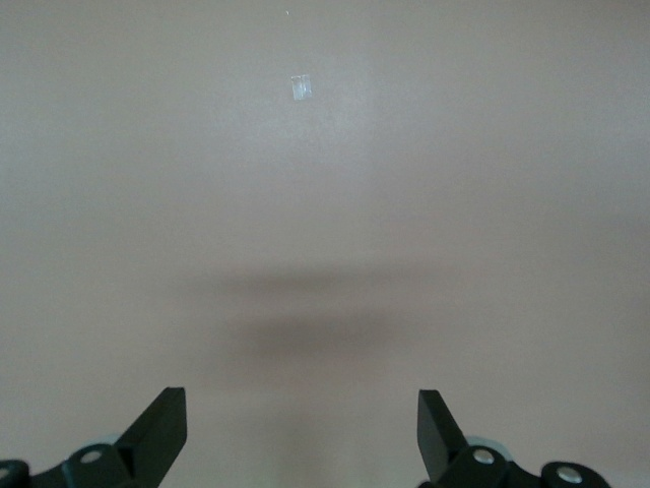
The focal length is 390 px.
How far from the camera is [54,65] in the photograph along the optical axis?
0.500 m

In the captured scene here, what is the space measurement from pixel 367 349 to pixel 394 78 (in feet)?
1.224

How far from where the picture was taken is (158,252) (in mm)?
544

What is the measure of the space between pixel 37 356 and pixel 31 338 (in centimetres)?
2.8

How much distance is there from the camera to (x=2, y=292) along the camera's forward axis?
1.803 ft

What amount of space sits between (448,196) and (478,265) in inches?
4.26

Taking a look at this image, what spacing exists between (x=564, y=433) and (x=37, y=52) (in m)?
0.913

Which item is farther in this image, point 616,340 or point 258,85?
point 616,340

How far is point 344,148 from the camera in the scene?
1.718 ft

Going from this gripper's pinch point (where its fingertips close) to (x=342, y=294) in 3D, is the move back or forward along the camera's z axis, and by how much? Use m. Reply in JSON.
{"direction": "forward", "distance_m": 0.393}

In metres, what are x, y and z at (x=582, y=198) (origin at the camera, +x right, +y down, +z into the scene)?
(0.352, -0.069, 0.541)

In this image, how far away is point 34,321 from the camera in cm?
55.8

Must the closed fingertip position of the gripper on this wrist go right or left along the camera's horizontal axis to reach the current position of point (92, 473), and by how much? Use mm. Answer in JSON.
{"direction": "left", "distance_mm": 48}

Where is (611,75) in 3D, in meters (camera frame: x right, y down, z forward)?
(0.373, -0.227, 0.513)

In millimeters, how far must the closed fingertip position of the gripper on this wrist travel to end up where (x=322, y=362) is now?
424

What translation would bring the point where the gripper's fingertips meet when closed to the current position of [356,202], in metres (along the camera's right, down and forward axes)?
(0.049, -0.124, 0.372)

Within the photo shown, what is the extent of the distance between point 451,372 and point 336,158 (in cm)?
35.3

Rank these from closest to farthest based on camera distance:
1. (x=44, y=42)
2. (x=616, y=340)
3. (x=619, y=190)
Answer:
(x=44, y=42)
(x=619, y=190)
(x=616, y=340)

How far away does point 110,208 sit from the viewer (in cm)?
53.2

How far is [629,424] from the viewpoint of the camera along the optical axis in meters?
0.601

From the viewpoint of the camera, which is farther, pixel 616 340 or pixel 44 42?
pixel 616 340

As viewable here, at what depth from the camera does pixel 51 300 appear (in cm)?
55.3

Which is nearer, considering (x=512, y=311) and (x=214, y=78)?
(x=214, y=78)

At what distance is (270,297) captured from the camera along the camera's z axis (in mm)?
557

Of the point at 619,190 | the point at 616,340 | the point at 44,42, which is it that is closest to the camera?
the point at 44,42

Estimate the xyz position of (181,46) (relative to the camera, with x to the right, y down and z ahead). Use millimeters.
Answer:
(-187, -258, 498)

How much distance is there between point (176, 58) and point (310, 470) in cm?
61.9
